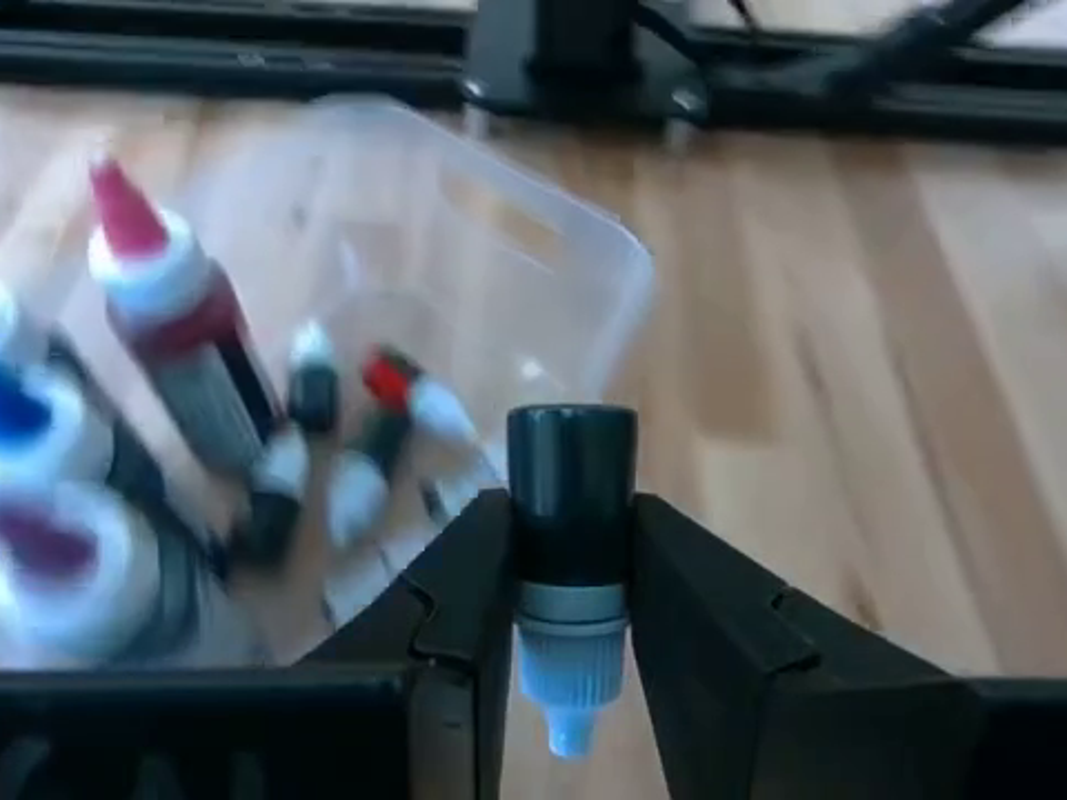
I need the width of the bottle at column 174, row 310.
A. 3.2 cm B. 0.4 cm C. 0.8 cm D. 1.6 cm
A
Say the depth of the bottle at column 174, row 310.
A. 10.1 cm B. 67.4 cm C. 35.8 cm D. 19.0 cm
D
